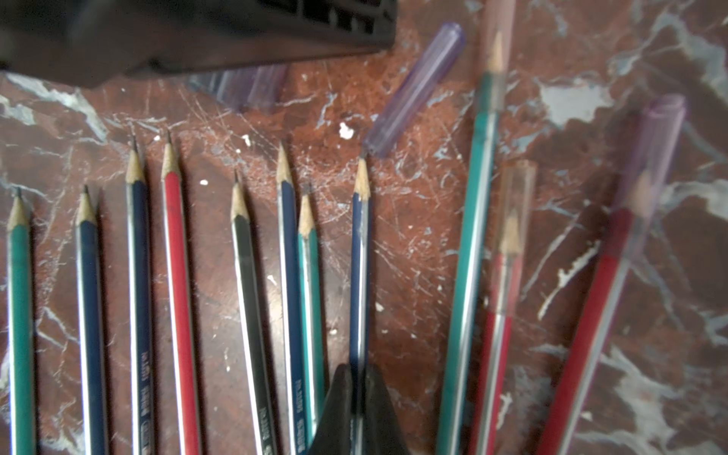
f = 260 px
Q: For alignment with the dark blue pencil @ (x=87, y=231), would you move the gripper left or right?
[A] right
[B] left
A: B
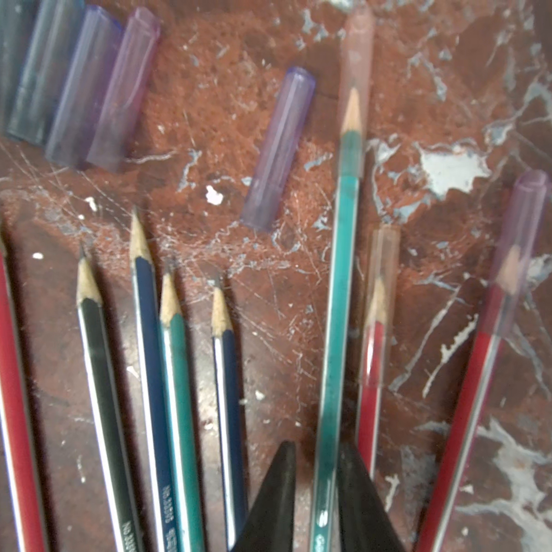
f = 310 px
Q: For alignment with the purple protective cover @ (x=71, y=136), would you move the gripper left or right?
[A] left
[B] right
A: A
